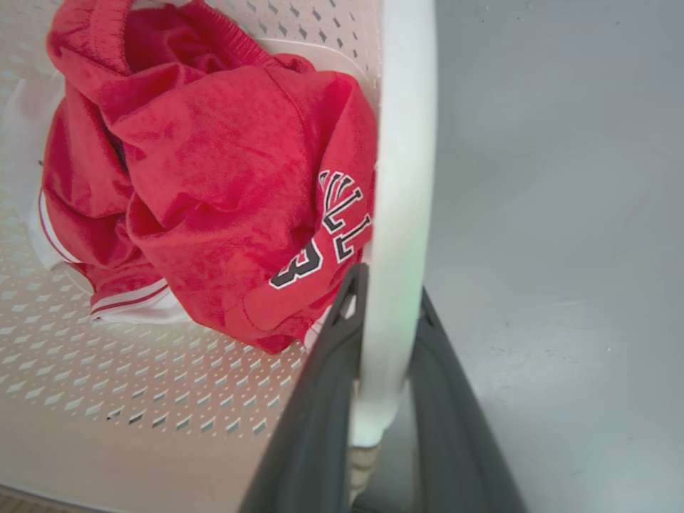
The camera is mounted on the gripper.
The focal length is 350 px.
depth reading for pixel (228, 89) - 18.2 centimetres.
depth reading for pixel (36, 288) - 26.2 centimetres.
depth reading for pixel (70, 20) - 18.0 centimetres.
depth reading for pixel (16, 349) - 23.0 centimetres.
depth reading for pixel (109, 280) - 25.0 centimetres.
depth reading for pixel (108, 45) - 18.3 centimetres.
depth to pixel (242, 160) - 18.3 centimetres.
